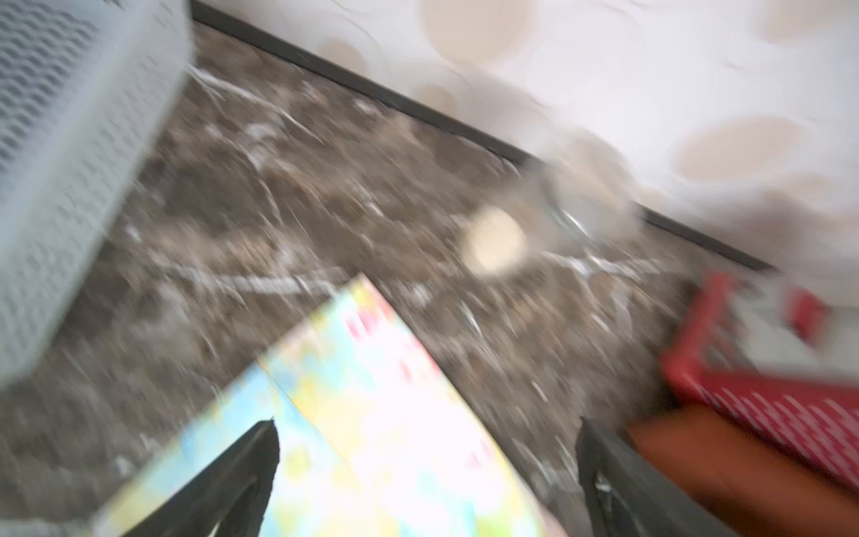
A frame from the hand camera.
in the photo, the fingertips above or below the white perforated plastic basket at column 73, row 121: Below.
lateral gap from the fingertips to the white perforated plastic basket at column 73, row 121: 0.189 m left.
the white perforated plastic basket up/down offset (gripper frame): 0.081 m up.
